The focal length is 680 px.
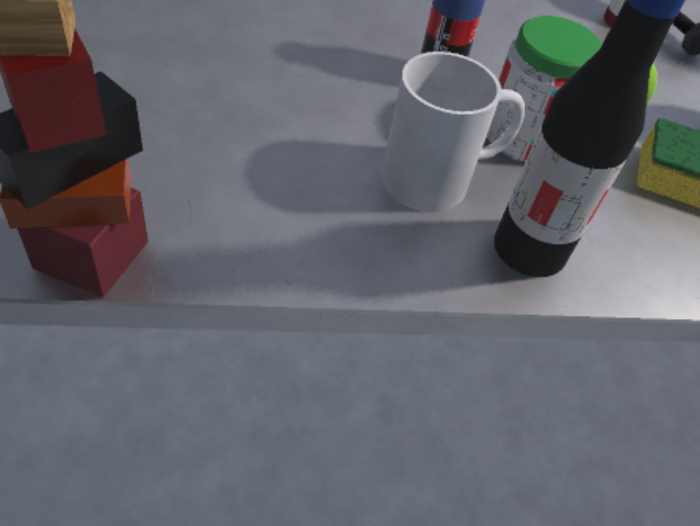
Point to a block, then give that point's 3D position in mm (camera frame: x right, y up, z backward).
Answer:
[64, 160], at (-164, 59, -397)

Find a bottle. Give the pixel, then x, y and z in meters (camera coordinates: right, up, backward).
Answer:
[458,0], at (0.093, 0.225, -0.575)

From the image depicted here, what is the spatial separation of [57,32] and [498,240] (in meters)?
0.34

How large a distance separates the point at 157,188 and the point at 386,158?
181mm

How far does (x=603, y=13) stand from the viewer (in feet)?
2.58

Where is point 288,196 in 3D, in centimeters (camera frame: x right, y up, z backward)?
(-4.8, 5.3, -54.1)

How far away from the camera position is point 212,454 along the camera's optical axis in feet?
3.82

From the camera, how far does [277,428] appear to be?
1.21 metres

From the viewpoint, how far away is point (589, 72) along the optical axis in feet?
1.33

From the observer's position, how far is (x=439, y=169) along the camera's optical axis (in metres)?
0.51

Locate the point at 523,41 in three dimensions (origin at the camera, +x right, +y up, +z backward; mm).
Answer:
(138, 176, -533)

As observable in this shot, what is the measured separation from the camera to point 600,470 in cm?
122.7

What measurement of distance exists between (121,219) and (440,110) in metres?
0.23

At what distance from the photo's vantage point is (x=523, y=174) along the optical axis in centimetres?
47.7

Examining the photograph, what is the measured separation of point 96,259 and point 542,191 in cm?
29.5

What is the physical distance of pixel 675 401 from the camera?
1336 mm
